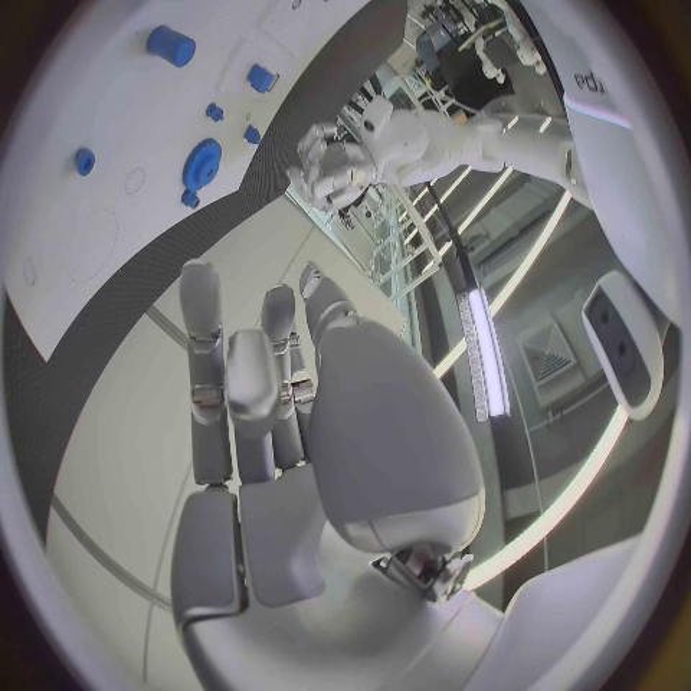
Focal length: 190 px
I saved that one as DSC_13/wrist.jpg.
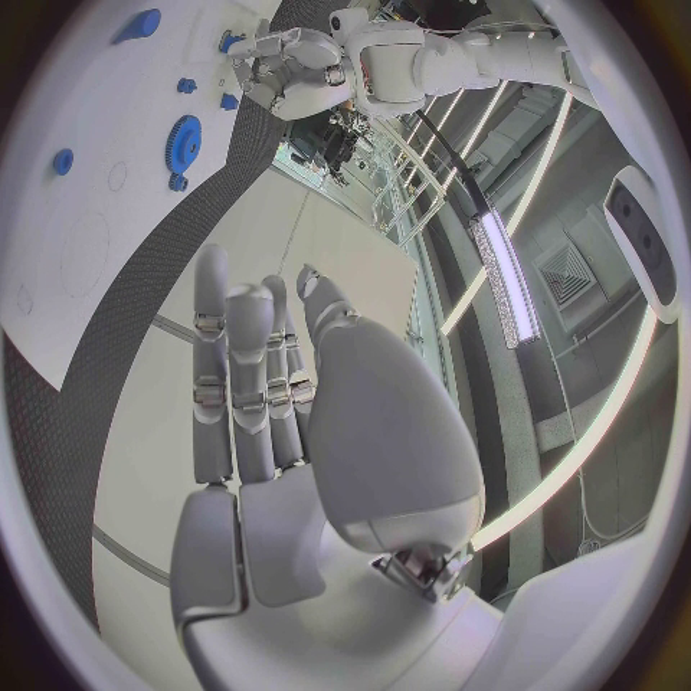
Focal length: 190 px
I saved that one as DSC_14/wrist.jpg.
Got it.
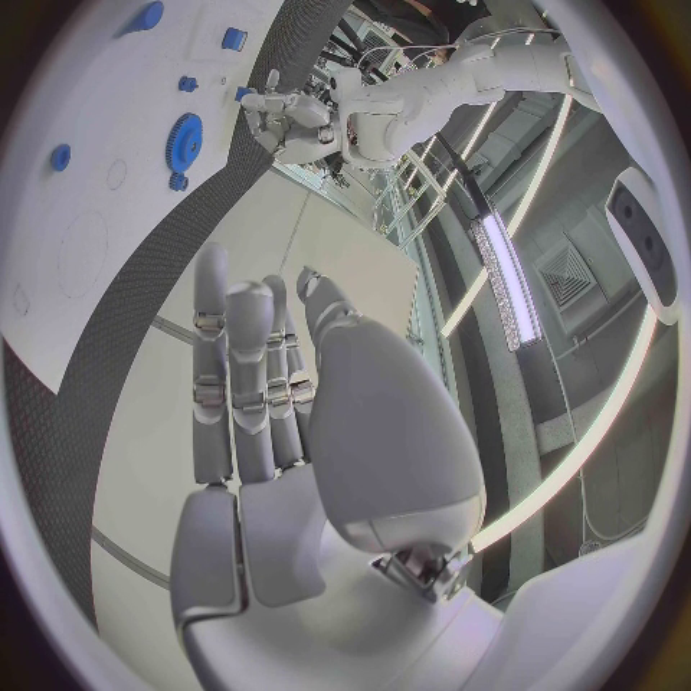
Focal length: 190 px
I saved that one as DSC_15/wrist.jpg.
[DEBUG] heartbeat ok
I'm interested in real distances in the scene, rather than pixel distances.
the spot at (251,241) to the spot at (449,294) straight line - 256.5 cm
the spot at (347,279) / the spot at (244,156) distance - 93.9 cm
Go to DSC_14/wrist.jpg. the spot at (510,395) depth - 142.9 cm
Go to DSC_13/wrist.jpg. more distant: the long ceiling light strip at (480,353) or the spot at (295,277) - the spot at (295,277)
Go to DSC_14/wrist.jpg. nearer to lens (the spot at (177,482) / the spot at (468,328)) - the spot at (177,482)
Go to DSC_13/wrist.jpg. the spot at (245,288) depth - 110.4 cm
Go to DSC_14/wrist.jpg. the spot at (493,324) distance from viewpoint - 171.9 cm
